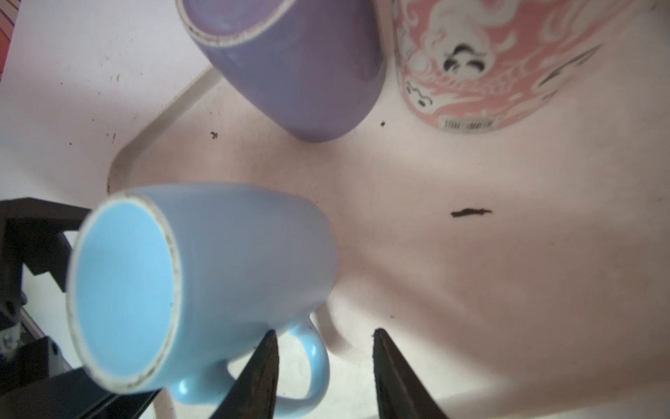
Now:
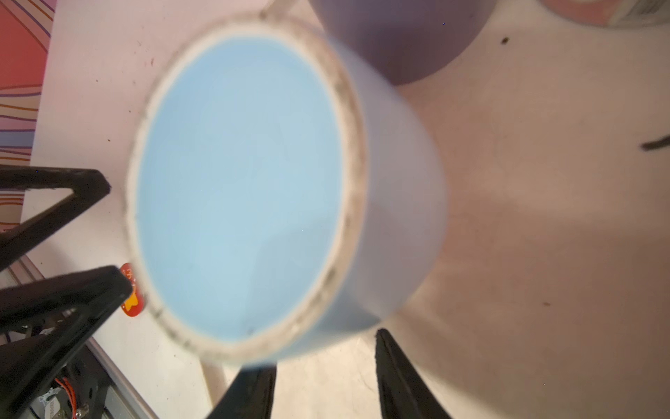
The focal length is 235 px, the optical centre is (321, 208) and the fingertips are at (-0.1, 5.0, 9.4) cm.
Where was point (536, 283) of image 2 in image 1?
[388, 301]
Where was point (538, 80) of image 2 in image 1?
[399, 156]
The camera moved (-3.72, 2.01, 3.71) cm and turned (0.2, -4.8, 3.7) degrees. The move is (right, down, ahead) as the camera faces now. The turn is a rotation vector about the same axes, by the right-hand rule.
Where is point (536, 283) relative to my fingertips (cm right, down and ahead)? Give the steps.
Match in image 1: (388, 301)
Lens distortion: small
Corrected for the turn = (388, 301) rotated by (-0.2, 4.8, -3.7) degrees = (416, 299)
Shift in x = 416 - 536 = -120 px
Pixels from centre = 416 - 321 = 95 px
Depth = (focal length * move right - pixels from centre * move ahead) / shift = (235 * (-3.72) - 95 * 3.71) / (-120) = (-874.2 - 352.45) / (-120) = -1226.65 / (-120) = 10.2 cm
Right of the camera: about 9.4 cm
Down from the camera: about 3.1 cm
From the fingertips = (right, down, depth) - fingertips = (9.4, 3.1, 10.2) - (-0.1, 5.0, 9.4) = (9.5, -1.9, 0.8) cm
Between the fingers? no
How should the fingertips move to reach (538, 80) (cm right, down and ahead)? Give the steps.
Match in image 1: (399, 156)
Lens distortion: small
Corrected for the turn = (399, 156) rotated by (-0.2, 4.8, -3.7) degrees = (418, 150)
Shift in x = 418 - 538 = -120 px
Pixels from centre = 418 - 321 = 97 px
Depth = (focal length * move right - pixels from centre * move ahead) / shift = (235 * (-3.72) - 97 * 3.71) / (-120) = (-874.2 - 359.87) / (-120) = -1234.07 / (-120) = 10.3 cm
Right of the camera: about 9.6 cm
Down from the camera: about -5.3 cm
From the fingertips = (right, down, depth) - fingertips = (9.6, -5.3, 10.3) - (-0.1, 5.0, 9.4) = (9.7, -10.3, 0.9) cm
Between the fingers? no
